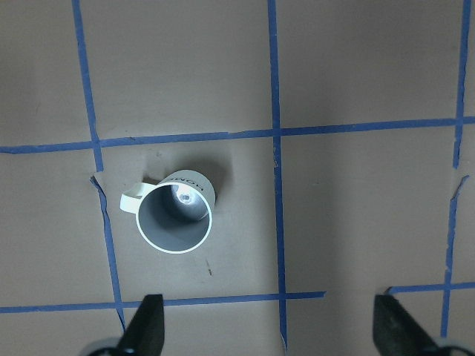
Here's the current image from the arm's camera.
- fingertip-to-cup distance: 0.33 m.
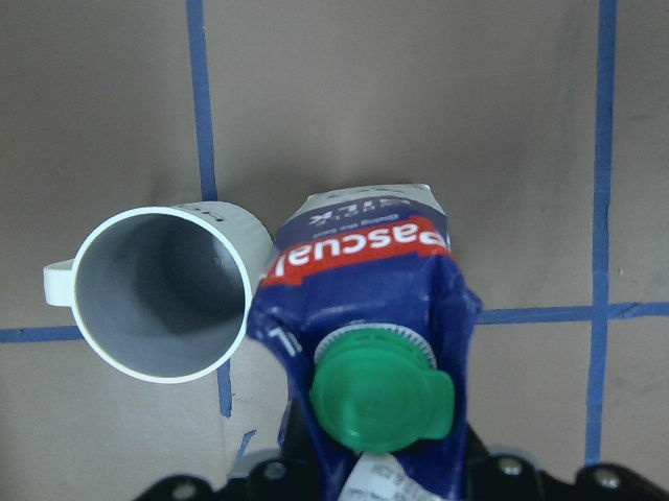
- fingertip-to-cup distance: 0.20 m.
